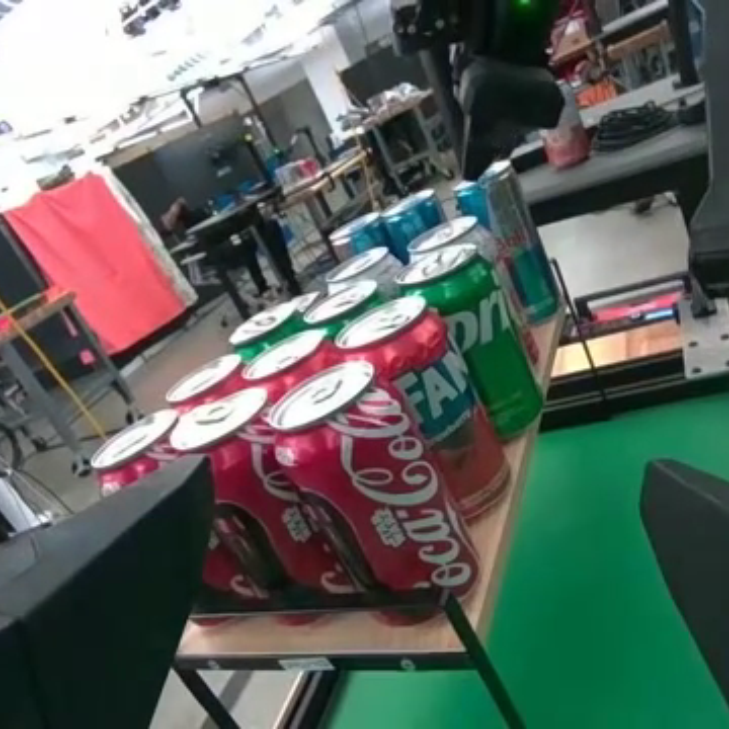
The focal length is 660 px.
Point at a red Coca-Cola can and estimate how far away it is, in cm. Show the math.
Position in the image: (357, 458)
Edge pixels: (313, 379), (426, 585)
Size in the image = sqrt((426 - 313)**2 + (585 - 379)**2) = 235 px
Physical size ~ 10.8 cm
Distance = focal length * physical size / size in the image = 660 * 10.8 / 235 = 30.3 cm
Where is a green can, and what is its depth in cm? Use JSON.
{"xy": [448, 274], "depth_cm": 38.5}
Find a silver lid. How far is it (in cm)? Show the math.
Position in the image: (213, 422)
Edge pixels: (170, 443), (266, 395)
Size in the image = sqrt((266 - 170)**2 + (443 - 395)**2) = 107 px
Physical size ~ 5.3 cm
Distance = focal length * physical size / size in the image = 660 * 5.3 / 107 = 32.7 cm
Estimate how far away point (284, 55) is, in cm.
539.1
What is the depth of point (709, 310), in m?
0.708
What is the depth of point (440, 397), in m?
0.340
